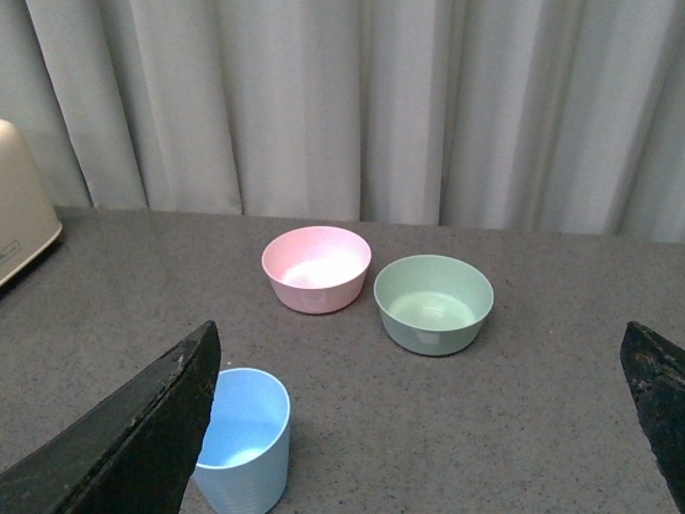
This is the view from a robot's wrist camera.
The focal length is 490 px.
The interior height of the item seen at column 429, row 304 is 42 mm.
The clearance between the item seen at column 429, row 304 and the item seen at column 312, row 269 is 12 mm.
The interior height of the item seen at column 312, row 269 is 43 mm.
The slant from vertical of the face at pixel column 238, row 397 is 4 degrees.
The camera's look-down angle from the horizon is 34 degrees.
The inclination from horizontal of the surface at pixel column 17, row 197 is 89 degrees.
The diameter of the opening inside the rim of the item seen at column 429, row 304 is 109 mm.
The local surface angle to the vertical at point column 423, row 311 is 84 degrees.
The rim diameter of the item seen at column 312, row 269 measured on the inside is 115 mm.
